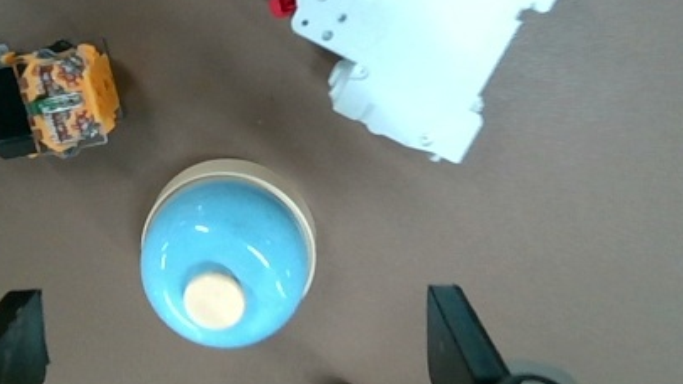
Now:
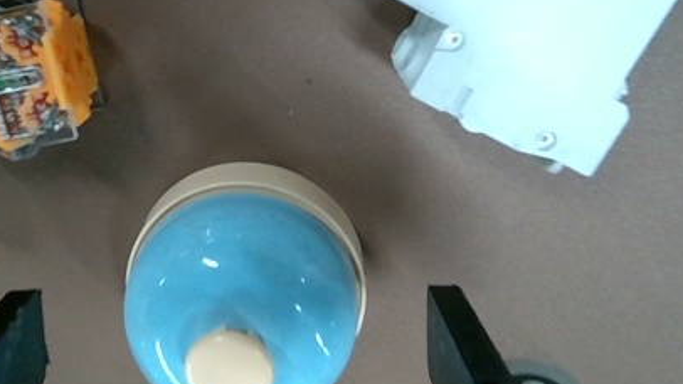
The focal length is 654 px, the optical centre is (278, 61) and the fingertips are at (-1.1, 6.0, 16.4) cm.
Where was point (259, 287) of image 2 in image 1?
[236, 246]
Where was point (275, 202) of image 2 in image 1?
[247, 186]
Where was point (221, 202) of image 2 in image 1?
[208, 187]
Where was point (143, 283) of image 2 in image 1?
[154, 244]
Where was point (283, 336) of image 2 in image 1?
[253, 279]
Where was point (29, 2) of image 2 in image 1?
[72, 47]
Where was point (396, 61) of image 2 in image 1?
[330, 84]
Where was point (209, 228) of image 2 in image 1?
[200, 204]
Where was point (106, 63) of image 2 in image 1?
[125, 87]
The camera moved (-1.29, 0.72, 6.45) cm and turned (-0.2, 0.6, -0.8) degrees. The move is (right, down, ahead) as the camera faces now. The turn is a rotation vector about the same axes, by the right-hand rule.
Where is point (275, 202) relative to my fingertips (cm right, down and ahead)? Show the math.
Match in image 1: (247, 186)
Lens distortion: small
Corrected for the turn = (247, 186) rotated by (0.2, -0.6, 0.8) degrees = (238, 183)
Parallax in x = 238 − 275 = -37 px
Pixels from centre = 238 − 278 = -40 px
Depth = (focal length × move right − pixels from centre × move ahead) / parallax = (654 × (-1.29) − (-40) × 6.45) / (-37) = (-843.66 − (-258)) / (-37) = -585.66 / (-37) = 15.8 cm
Right of the camera = (x − centre x) × depth / focal length = (275 − 278) × 15.8 / 654 = -0.1 cm
Down from the camera = (y − centre y) × depth / focal length = (202 − 61) × 15.8 / 654 = 3.4 cm
Offset = (right, down, depth) − fingertips = (-0.1, 3.4, 15.8) − (-1.1, 6.0, 16.4) = (1.0, -2.6, -0.6) cm
If I closed now, would that point be between the fingertips? no
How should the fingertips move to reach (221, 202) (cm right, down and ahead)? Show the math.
Match in image 1: (208, 187)
Lens distortion: small
Corrected for the turn = (208, 187) rotated by (0.2, -0.6, 0.8) degrees = (199, 184)
Parallax in x = 199 − 221 = -22 px
Pixels from centre = 199 − 278 = -79 px
Depth = (focal length × move right − pixels from centre × move ahead) / parallax = (654 × (-1.29) − (-79) × 6.45) / (-22) = (-843.66 − (-509.55)) / (-22) = -334.11 / (-22) = 15.2 cm
Right of the camera = (x − centre x) × depth / focal length = (221 − 278) × 15.2 / 654 = -1.3 cm
Down from the camera = (y − centre y) × depth / focal length = (202 − 61) × 15.2 / 654 = 3.3 cm
Offset = (right, down, depth) − fingertips = (-1.3, 3.3, 15.2) − (-1.1, 6.0, 16.4) = (-0.2, -2.7, -1.2) cm
If I closed now, would that point be between the fingertips? no
